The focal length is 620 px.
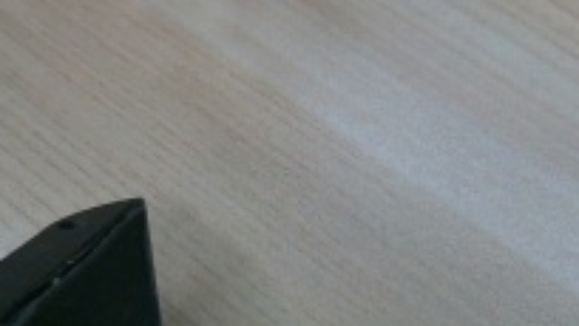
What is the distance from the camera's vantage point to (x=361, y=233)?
13.4 centimetres

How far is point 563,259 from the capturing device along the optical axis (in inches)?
4.84

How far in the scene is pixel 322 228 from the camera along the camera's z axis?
136 millimetres

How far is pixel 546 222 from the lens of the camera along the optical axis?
12.7 cm

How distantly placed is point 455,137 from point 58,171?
9.3cm

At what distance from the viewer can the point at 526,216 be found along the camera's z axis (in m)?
0.128

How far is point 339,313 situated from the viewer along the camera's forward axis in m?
0.128

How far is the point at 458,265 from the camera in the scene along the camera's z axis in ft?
0.416

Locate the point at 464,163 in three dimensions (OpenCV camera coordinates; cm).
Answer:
(4.0, 0.0, 13.6)

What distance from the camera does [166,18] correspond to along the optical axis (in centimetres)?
16.9

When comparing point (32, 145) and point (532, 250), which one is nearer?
point (532, 250)

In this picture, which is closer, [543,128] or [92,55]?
[543,128]

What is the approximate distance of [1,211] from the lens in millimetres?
153

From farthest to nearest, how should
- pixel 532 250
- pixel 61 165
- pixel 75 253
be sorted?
pixel 61 165, pixel 532 250, pixel 75 253

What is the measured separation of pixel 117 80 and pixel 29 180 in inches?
1.22

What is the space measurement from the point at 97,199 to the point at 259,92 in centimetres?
4.5

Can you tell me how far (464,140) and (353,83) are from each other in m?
0.031

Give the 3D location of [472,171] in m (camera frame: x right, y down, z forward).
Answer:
(0.041, 0.002, 0.135)

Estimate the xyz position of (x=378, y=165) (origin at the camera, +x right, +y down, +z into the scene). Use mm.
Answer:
(21, 1, 140)

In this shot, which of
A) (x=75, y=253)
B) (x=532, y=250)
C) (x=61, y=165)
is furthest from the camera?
(x=61, y=165)

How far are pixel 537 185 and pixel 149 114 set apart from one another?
0.093 m

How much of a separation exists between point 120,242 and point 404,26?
0.314 feet
